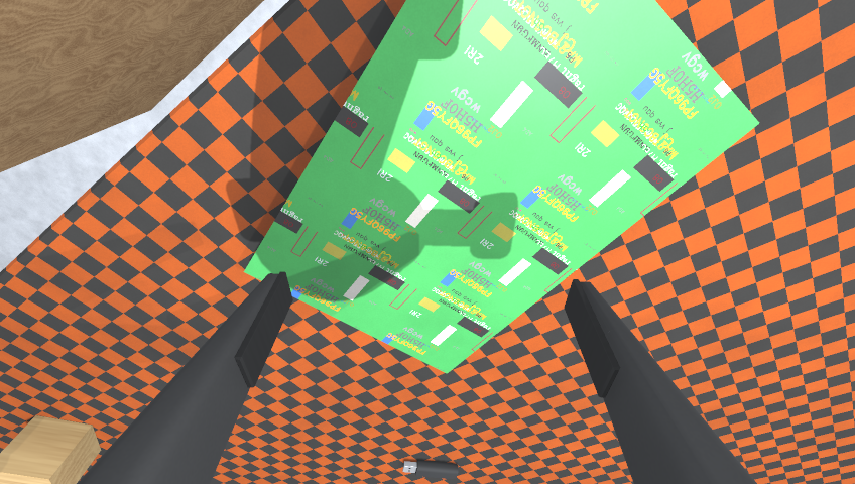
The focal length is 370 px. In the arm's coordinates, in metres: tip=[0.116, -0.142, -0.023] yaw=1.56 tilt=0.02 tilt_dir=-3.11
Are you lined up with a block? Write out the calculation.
Block: pixel (48, 453)
Where the gripper would land: (431, 190)
Error right in the picture ≈ -0.307 m
Error up in the picture ≈ -0.240 m
Picture right, in the arm's axes = (cos(yaw), sin(yaw)) = (cos(1.56), sin(1.56)) = (0.011, 1.000)
Picture up, in the arm's axes = (-sin(yaw), cos(yaw)) = (-1.000, 0.011)
Move = error right × picture right + error up × picture up = -0.307 × (0.011, 1.000) + (-0.240) × (-1.000, 0.011) = (0.237, -0.310) m
Target = tip + move = (0.116, -0.142) + (0.237, -0.310) = (0.353, -0.452) m
Distance to move = √(0.237² + (-0.310)²) = 0.390 m
Lined up (within 0.02 m)? 0.390 ≥ 0.02, so no
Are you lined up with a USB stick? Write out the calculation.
USB stick: pixel (432, 469)
Where the gripper would land: (431, 190)
Error right in the picture ≈ 0.008 m
Error up in the picture ≈ -0.286 m
Picture right, in the arm's axes = (cos(yaw), sin(yaw)) = (cos(1.56), sin(1.56)) = (0.011, 1.000)
Picture up, in the arm's axes = (-sin(yaw), cos(yaw)) = (-1.000, 0.011)
Move = error right × picture right + error up × picture up = 0.008 × (0.011, 1.000) + (-0.286) × (-1.000, 0.011) = (0.286, 0.005) m
Target = tip + move = (0.116, -0.142) + (0.286, 0.005) = (0.402, -0.137) m
Distance to move = √(0.286² + 0.005²) = 0.286 m
Lined up (within 0.02 m)? 0.286 ≥ 0.02, so no
